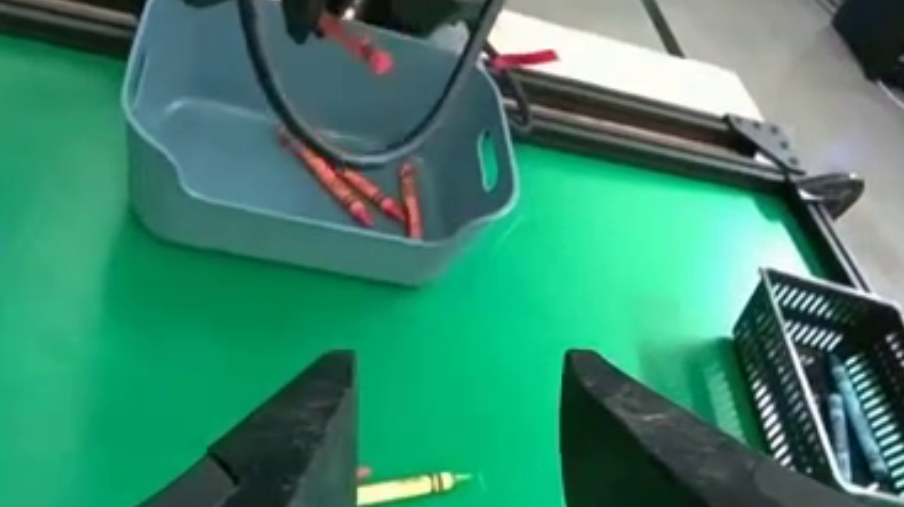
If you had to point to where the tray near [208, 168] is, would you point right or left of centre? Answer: left
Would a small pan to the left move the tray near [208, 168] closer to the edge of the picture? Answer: no
